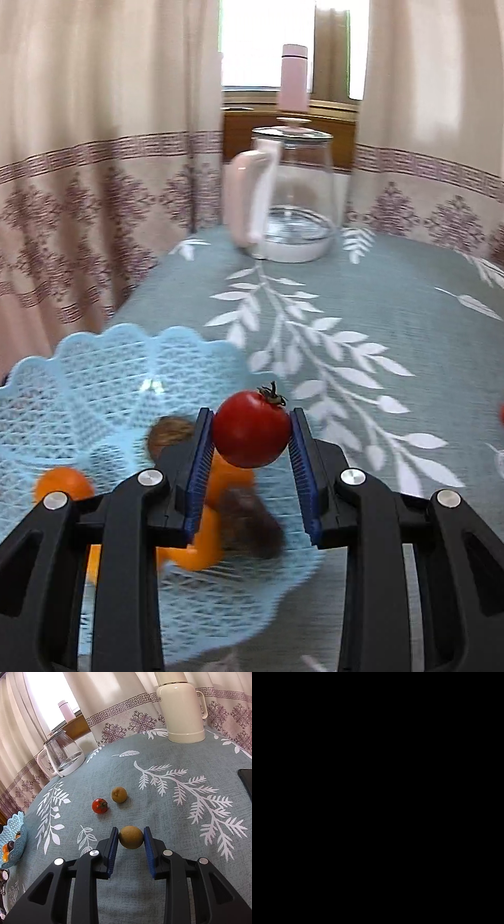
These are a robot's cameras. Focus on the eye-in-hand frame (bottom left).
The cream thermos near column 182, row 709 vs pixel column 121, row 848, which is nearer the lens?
Pixel column 121, row 848
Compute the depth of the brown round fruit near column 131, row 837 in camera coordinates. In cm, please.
About 11.2 centimetres
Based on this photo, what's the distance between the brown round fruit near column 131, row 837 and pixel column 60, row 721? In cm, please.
About 95.5 centimetres
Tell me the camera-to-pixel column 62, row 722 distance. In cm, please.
About 65.1 centimetres
